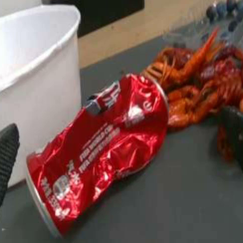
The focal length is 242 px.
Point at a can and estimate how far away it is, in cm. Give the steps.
Pixel: (97, 152)
Opposite edges: (35, 202), (164, 92)
Size in pixels = sqrt((164 - 35)**2 + (202 - 92)**2) = 170 px
Physical size ~ 12.8 cm
Distance from the camera = focal length * physical size / size in pixels = 242 * 12.8 / 170 = 18.2 cm
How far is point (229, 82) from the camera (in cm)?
23.9
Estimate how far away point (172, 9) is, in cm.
54.3
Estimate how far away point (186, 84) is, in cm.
28.7
